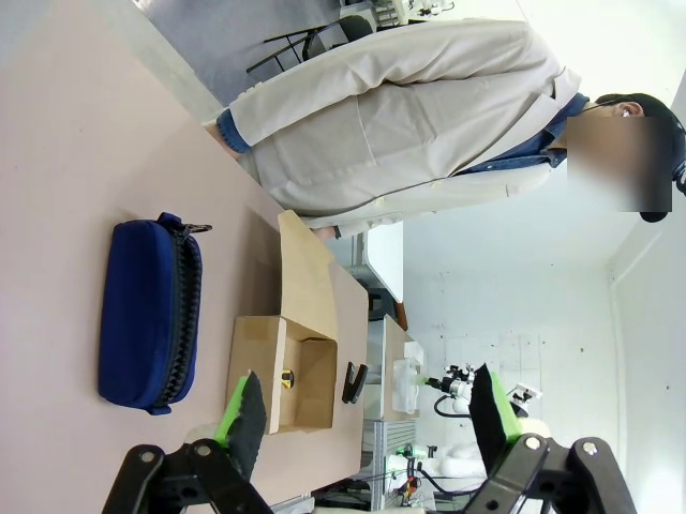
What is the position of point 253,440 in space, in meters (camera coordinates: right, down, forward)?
(-0.031, 0.062, 0.124)

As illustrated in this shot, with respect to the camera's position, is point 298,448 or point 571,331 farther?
point 571,331

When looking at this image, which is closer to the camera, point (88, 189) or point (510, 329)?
point (88, 189)

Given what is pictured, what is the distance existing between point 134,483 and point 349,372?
1028 mm

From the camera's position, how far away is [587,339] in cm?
284.1

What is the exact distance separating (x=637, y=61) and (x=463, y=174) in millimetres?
1983

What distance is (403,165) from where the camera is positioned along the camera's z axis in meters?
0.708

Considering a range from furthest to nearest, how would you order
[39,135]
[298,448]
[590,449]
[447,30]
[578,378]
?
[578,378] > [298,448] > [447,30] > [39,135] > [590,449]

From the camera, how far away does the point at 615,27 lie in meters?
1.454

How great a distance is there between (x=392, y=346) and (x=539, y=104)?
1.690 metres

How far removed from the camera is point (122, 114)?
1.349 ft

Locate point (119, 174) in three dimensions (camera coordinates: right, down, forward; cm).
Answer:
(-27.3, -10.8, 41.1)

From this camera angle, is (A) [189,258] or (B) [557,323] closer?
(A) [189,258]

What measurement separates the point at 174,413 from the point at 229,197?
35.6 centimetres

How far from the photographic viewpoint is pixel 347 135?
700 millimetres

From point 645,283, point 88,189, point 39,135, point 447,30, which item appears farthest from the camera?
point 645,283

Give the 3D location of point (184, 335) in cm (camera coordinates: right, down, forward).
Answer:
(-16.7, 7.7, 38.1)

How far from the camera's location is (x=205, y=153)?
571mm

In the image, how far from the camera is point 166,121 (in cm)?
48.9

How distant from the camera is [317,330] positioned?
2.307ft

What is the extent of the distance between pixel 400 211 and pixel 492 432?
2.489 ft

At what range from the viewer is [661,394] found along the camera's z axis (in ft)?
6.312

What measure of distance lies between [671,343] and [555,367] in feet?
3.789
